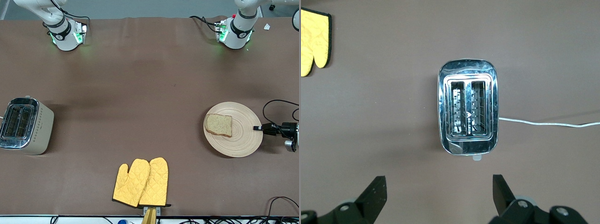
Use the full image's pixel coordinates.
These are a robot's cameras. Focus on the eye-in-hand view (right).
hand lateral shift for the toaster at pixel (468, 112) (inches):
2 right
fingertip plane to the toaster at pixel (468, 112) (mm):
303
